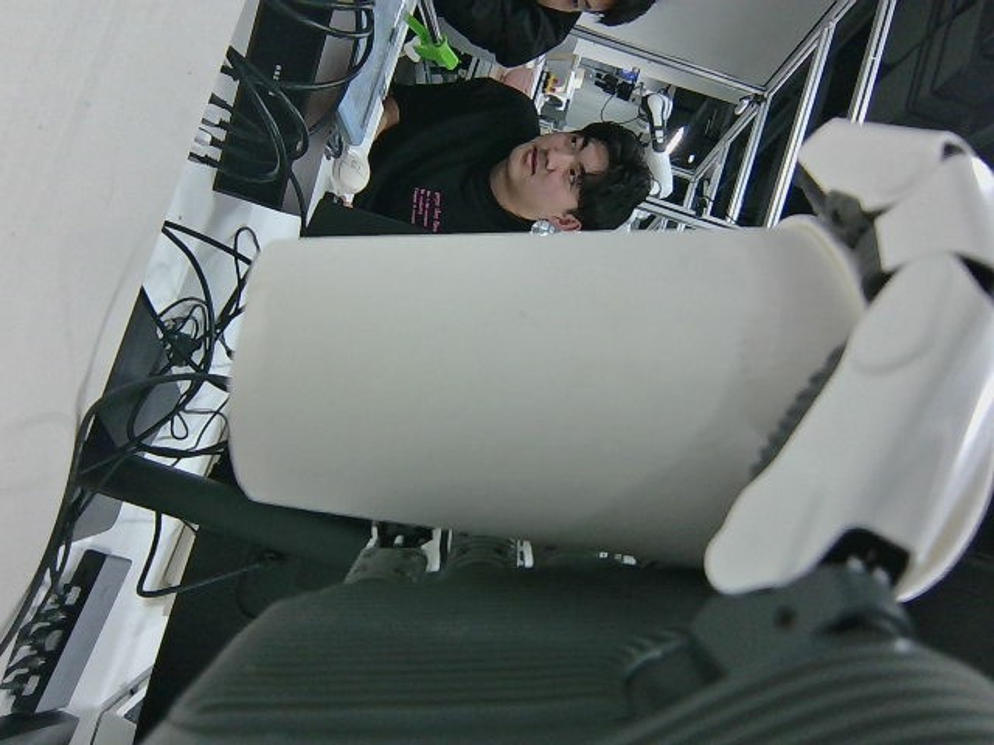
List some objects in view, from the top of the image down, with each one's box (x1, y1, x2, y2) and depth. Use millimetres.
1. black cable: [216, 143, 270, 166]; 560 mm
2. black power strip: [3, 549, 132, 714]; 623 mm

